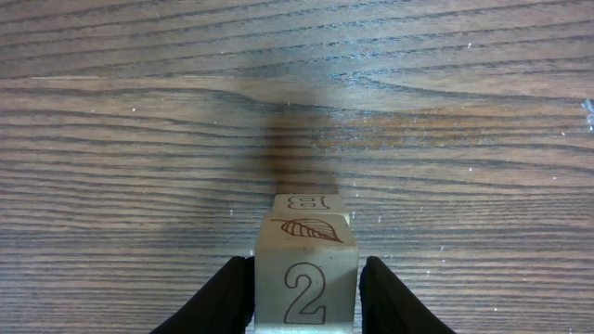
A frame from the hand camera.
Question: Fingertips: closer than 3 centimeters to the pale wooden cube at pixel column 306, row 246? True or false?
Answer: true

